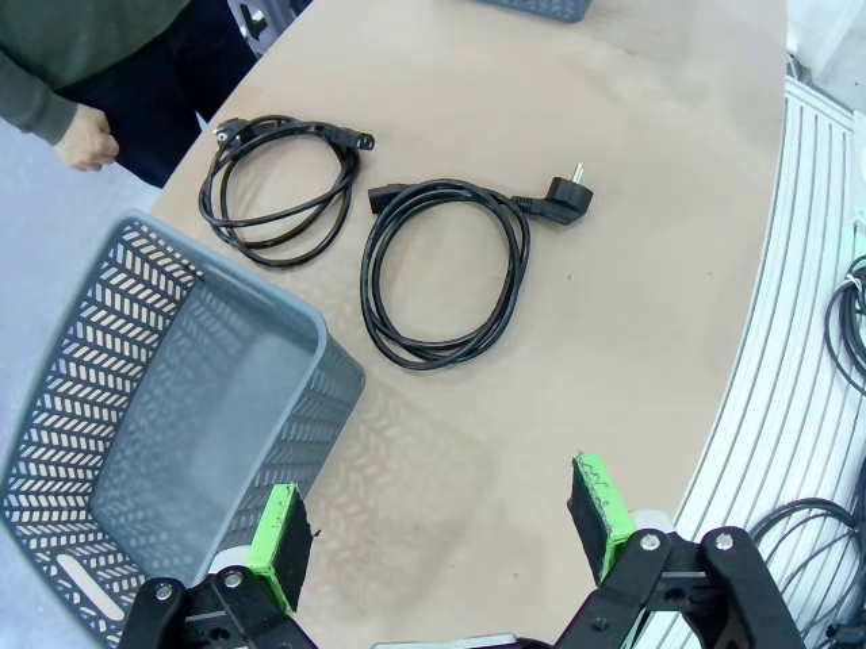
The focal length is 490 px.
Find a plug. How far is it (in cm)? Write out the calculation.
Location: (566, 202)
Endpoints: (549, 185), (568, 224)
Apparent span = √((568 − 549)² + (224 − 185)²) = 43 px
Physical span ≈ 3.7 cm
Depth = focal length × physical span / apparent span = 490 × 3.7 / 43 = 42.2 cm
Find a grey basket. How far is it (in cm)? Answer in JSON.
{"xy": [194, 388], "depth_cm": 41.3}
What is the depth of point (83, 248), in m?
1.526
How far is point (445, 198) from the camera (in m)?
0.421
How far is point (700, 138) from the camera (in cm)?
41.3
